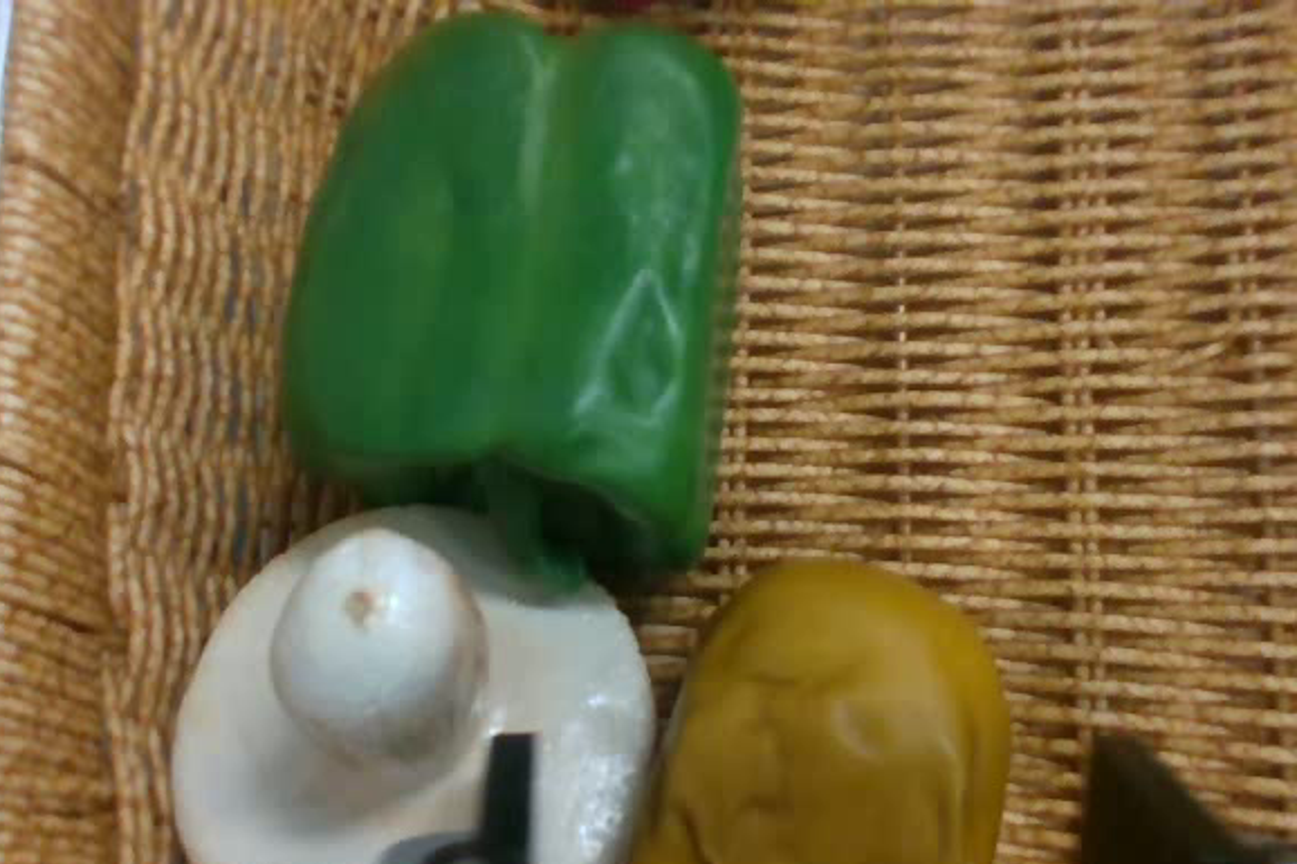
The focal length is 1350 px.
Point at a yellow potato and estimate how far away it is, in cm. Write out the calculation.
Pixel: (829, 761)
Edges: (665, 734), (998, 835)
Size in pixels = √((998 - 665)² + (835 - 734)²) = 348 px
Physical size ≈ 4.5 cm
Distance = focal length × physical size / size in pixels = 1350 × 4.5 / 348 = 17.5 cm
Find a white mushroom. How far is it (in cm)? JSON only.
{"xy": [411, 708], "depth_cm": 16.9}
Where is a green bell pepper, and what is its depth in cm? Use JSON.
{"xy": [526, 270], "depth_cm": 19.1}
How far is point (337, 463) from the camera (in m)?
0.197
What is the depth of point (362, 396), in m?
0.193
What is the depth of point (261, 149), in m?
0.244
